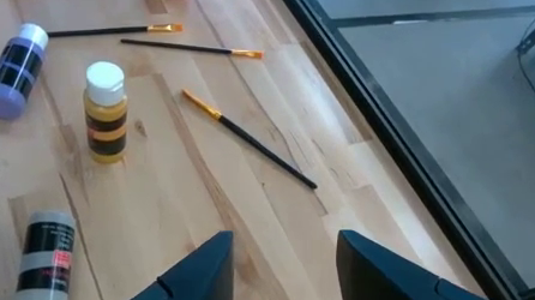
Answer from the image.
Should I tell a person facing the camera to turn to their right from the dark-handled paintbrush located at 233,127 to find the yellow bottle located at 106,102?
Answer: yes
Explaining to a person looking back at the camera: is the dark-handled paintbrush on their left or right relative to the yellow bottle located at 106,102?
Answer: left
